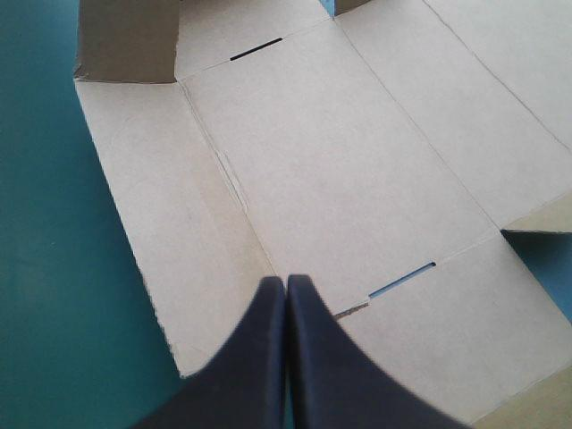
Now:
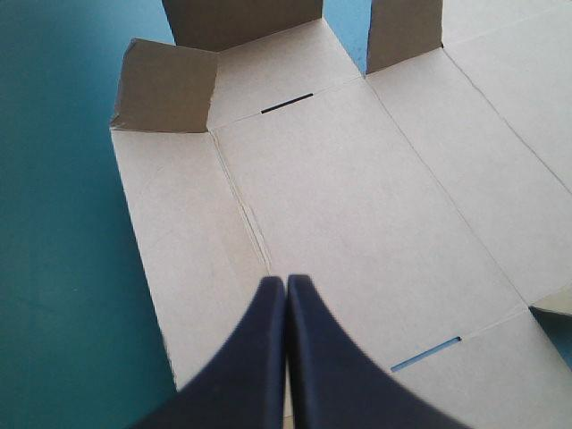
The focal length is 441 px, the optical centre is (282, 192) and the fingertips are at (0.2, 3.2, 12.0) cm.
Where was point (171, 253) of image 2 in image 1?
[146, 199]
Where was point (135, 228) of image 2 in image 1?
[107, 176]
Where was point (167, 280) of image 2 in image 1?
[144, 223]
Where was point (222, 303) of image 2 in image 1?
[201, 243]
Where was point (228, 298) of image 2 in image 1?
[207, 239]
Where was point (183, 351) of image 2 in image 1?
[164, 288]
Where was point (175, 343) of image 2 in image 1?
[155, 279]
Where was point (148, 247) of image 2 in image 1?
[122, 193]
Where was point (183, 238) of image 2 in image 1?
[158, 184]
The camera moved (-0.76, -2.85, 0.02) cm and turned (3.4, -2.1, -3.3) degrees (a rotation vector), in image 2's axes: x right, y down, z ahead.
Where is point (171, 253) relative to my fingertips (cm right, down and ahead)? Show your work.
Match in image 1: (146, 199)
Lens distortion: small
Corrected for the turn = (146, 199) rotated by (-3.4, 2.1, 3.3) degrees = (162, 218)
Shift in y = 218 - 253 = -35 px
Pixels from centre = 218 - 192 = 26 px
Depth = (focal length · move down - pixels from centre · move ahead) / shift = (441 · (-2.85) - 26 · 0.02) / (-35) = (-1256.85 - 0.52) / (-35) = -1257.37 / (-35) = 35.9 cm
Right of the camera = (x - centre x) · depth / focal length = (171 - 282) · 35.9 / 441 = -9.0 cm
Down from the camera = (y - centre y) · depth / focal length = (253 - 192) · 35.9 / 441 = 5.0 cm
Offset = (right, down, depth) - fingertips = (-9.0, 5.0, 35.9) - (0.2, 3.2, 12.0) = (-9.2, 1.8, 23.9) cm
Would closing now pinch that exact spot? no
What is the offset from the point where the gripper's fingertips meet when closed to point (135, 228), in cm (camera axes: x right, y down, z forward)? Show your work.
Match in image 1: (107, 176)
Lens distortion: small
Corrected for the turn = (107, 176) rotated by (-3.4, 2.1, 3.3) degrees = (126, 193)
Shift in y = 193 - 228 = -35 px
Pixels from centre = 193 - 192 = 1 px
Depth = (focal length · move down - pixels from centre · move ahead) / shift = (441 · (-2.85) - 1 · 0.02) / (-35) = (-1256.85 - 0.02) / (-35) = -1256.87 / (-35) = 35.9 cm
Right of the camera = (x - centre x) · depth / focal length = (135 - 282) · 35.9 / 441 = -12.0 cm
Down from the camera = (y - centre y) · depth / focal length = (228 - 192) · 35.9 / 441 = 2.9 cm
Offset = (right, down, depth) - fingertips = (-12.0, 2.9, 35.9) - (0.2, 3.2, 12.0) = (-12.2, -0.3, 23.9) cm
Would closing now pinch that exact spot? no
